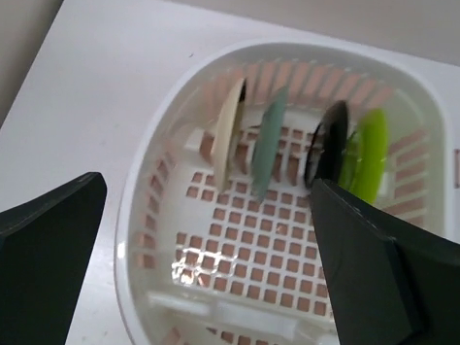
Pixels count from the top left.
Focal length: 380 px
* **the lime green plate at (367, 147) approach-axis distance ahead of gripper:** 18.7 cm
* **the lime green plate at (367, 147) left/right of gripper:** Right
